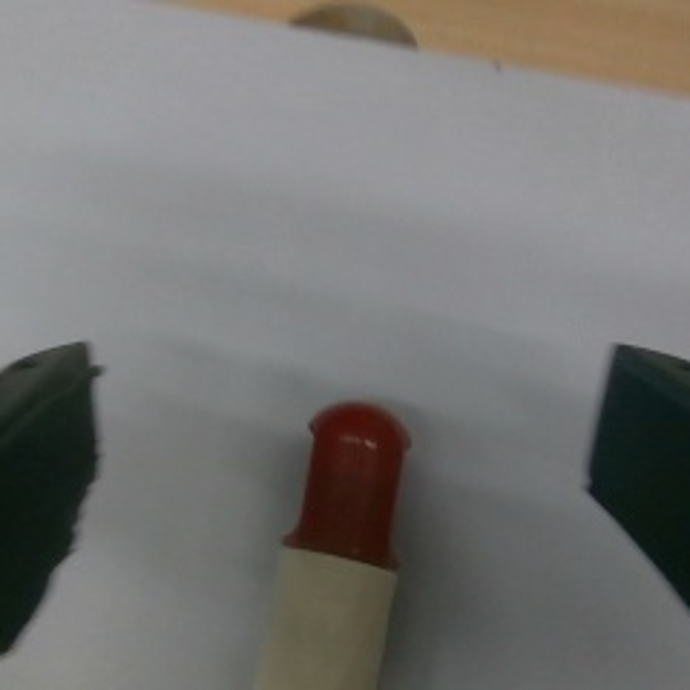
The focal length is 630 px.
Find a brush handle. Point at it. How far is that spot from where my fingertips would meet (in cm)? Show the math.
Where the fingertips would meet: at (330, 381), depth ~ 11.2 cm
Brush handle: at (340, 573), depth ~ 11.3 cm
Forward = object depth - fingertip depth = 11.3 - 11.2 = 0.1 cm
Right of the fingertips ~ 0.2 cm
Down from the fingertips ~ 3.5 cm
Distance = sqrt(forward**2 + right**2 + down**2) = sqrt(0.1**2 + 0.2**2 + 3.5**2) = 3.5 cm
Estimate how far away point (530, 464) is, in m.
0.141
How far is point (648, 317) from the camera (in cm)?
15.4
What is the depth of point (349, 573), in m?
0.113
